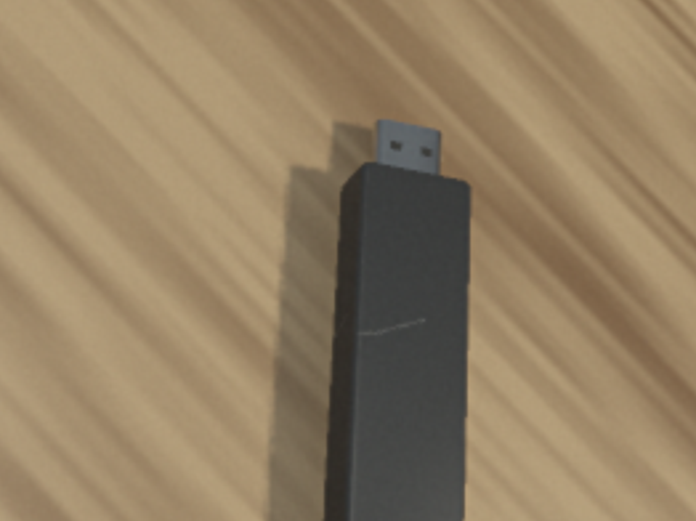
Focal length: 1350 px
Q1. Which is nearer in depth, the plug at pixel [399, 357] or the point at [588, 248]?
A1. The plug at pixel [399, 357]

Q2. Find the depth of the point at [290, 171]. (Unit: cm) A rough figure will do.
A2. 15 centimetres

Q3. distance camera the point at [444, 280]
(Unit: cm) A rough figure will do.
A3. 15 centimetres

